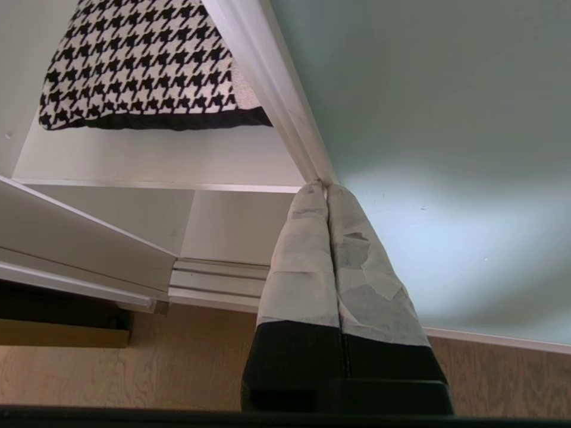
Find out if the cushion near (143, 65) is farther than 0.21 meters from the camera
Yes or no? Yes
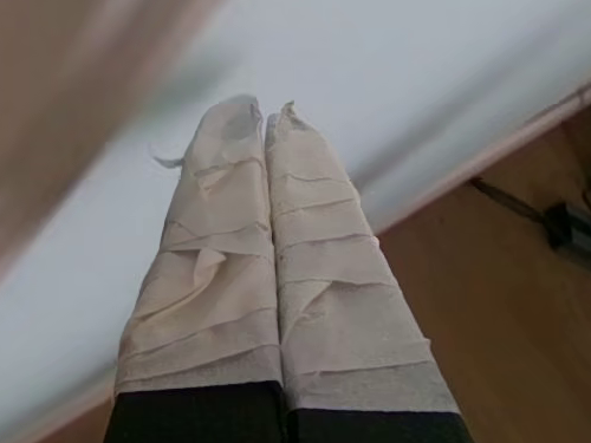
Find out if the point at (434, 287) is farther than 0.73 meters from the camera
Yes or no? Yes
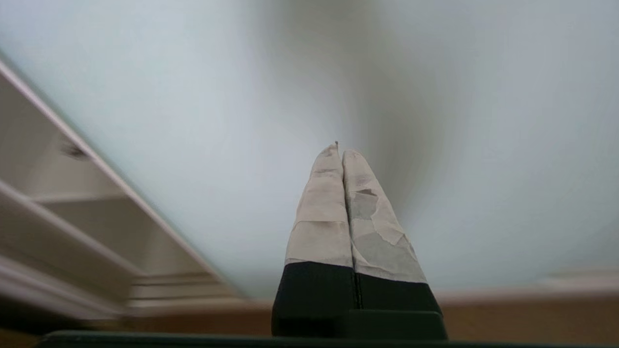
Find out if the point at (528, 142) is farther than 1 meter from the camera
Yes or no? No
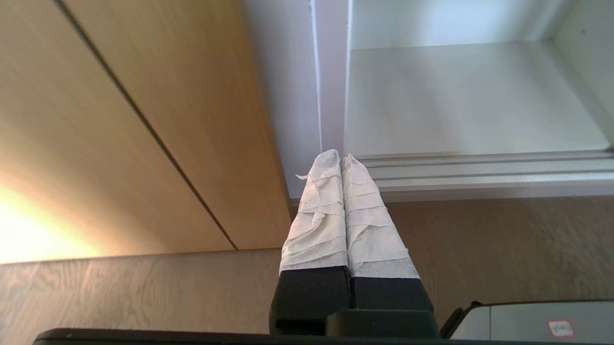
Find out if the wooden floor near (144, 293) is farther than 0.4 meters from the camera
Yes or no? Yes
